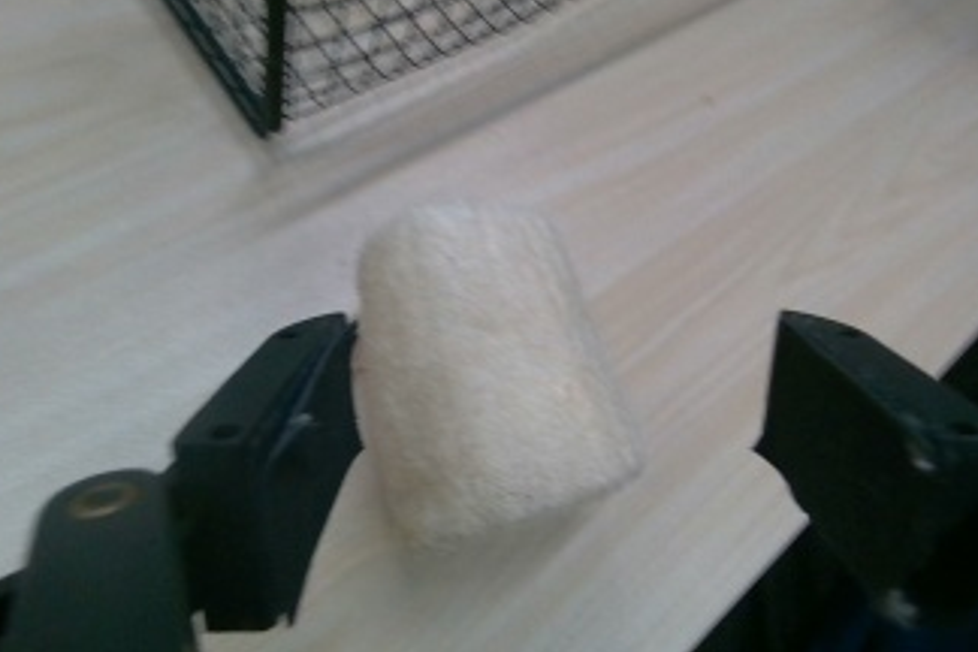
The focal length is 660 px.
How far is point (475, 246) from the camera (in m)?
0.157
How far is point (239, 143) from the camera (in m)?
0.209
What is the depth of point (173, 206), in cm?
19.6
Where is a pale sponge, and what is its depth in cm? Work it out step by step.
Pixel: (496, 421)
Edges: (418, 209), (530, 518)
Size in the image = √((530 - 418)² + (518 - 209)²) = 329 px
Real size ≈ 7.6 cm
Depth = focal length × real size / size in the image = 660 × 7.6 / 329 = 15.2 cm
